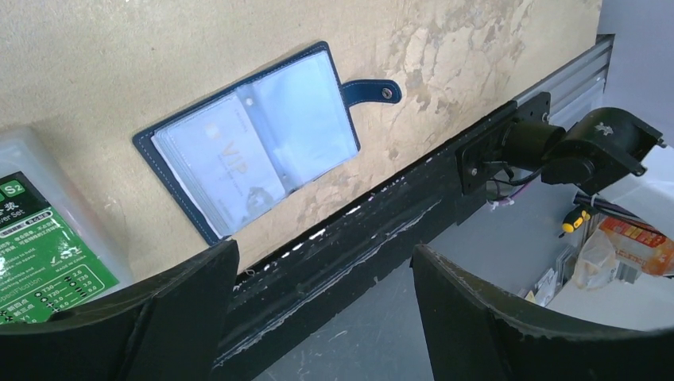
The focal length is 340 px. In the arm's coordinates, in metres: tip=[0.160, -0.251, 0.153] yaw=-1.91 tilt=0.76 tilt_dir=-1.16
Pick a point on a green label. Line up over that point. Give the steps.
Green label: pixel (55, 275)
Going straight down, the gripper lands at: (226, 173)
Error right in the image ≈ -0.105 m
Error up in the image ≈ -0.032 m
Image right, in the arm's axes = (cos(yaw), sin(yaw)) = (cos(-1.91), sin(-1.91)) = (-0.333, -0.943)
Image up, in the arm's axes = (-sin(yaw), cos(yaw)) = (0.943, -0.333)
Move = error right × image right + error up × image up = -0.105 × (-0.333, -0.943) + (-0.032) × (0.943, -0.333) = (0.005, 0.110) m
New position = tip + move = (0.160, -0.251) + (0.005, 0.110) = (0.165, -0.141) m
Distance to move = √(0.005² + 0.110²) = 0.110 m
Lined up before the move (within 0.02 m)? 0.110 ≥ 0.02, so no
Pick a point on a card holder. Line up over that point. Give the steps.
Card holder: pixel (251, 143)
Going straight down, the gripper lands at: (226, 173)
Error right in the image ≈ 0.021 m
Error up in the image ≈ 0.020 m
Image right, in the arm's axes = (cos(yaw), sin(yaw)) = (cos(-1.91), sin(-1.91)) = (-0.333, -0.943)
Image up, in the arm's axes = (-sin(yaw), cos(yaw)) = (0.943, -0.333)
Move = error right × image right + error up × image up = 0.021 × (-0.333, -0.943) + 0.020 × (0.943, -0.333) = (0.012, -0.026) m
New position = tip + move = (0.160, -0.251) + (0.012, -0.026) = (0.172, -0.277) m
Distance to move = √(0.012² + (-0.026)²) = 0.029 m
Lined up before the move (within 0.02 m)? 0.029 ≥ 0.02, so no
